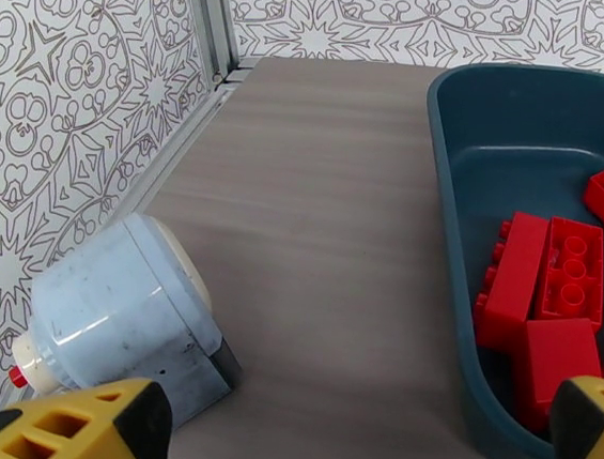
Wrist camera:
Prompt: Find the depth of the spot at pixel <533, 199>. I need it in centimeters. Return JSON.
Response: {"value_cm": 25.8}

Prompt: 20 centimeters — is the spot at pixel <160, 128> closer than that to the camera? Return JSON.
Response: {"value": false}

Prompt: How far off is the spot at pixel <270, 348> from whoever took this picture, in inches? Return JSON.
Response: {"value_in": 8.5}

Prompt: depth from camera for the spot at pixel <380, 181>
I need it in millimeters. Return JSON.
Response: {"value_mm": 292}

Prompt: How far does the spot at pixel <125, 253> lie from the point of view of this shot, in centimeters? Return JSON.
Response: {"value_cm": 14.5}

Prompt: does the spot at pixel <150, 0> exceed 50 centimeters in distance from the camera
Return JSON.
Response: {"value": false}

